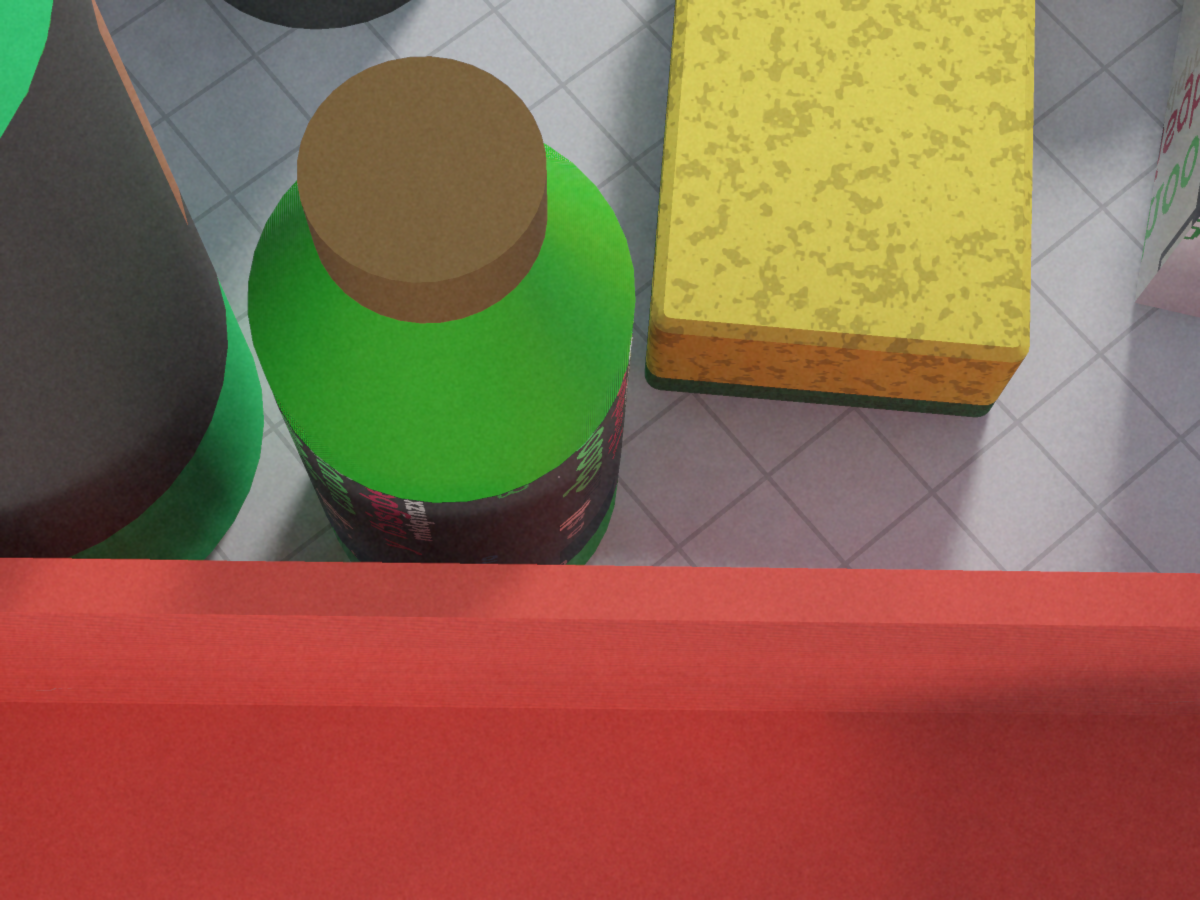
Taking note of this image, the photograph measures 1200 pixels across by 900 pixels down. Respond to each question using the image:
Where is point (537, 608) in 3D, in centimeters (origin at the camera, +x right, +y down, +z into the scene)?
(-0.9, 2.2, 26.1)

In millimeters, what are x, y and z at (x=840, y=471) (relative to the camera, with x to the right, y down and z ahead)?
(45, 4, 346)

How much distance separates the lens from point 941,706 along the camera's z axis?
1.062ft

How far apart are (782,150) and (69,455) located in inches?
5.39

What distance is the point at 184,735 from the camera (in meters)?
0.33

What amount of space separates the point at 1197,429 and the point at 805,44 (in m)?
0.10

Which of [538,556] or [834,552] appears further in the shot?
[834,552]

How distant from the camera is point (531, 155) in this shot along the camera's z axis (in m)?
0.23

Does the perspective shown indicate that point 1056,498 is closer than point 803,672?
No

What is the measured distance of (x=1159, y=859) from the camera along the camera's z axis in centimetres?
32.3

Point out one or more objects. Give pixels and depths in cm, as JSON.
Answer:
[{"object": "bottle", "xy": [446, 323], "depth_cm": 23.5}]

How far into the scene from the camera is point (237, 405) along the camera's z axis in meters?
0.32

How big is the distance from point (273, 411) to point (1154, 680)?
6.43 inches

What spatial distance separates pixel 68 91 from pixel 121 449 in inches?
3.02

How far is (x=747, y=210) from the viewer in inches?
12.86

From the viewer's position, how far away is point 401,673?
299 mm

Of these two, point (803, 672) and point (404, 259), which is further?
point (803, 672)

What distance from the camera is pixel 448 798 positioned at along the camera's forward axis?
1.062 feet
